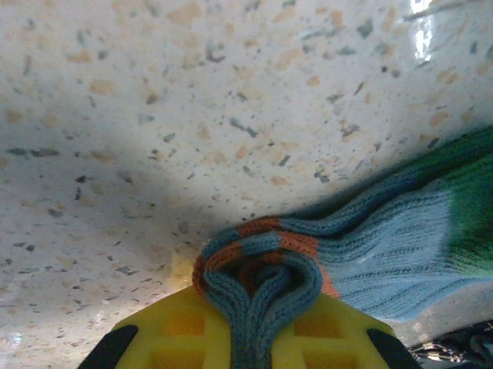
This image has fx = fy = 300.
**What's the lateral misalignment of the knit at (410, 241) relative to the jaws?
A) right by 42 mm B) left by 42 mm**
A

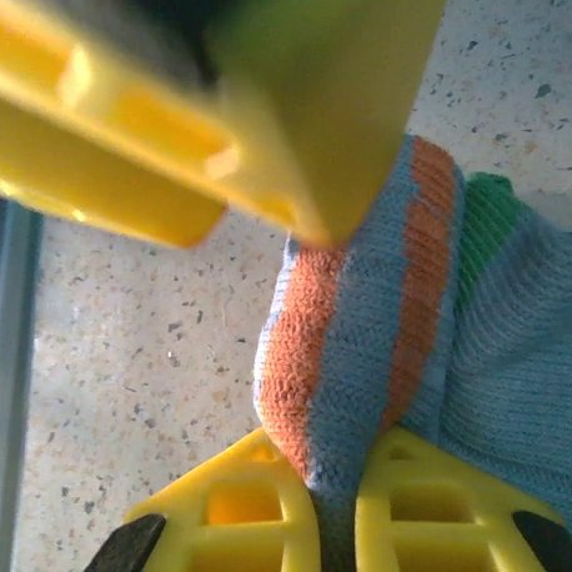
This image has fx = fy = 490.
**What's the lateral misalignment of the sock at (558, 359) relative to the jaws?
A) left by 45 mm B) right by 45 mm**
B

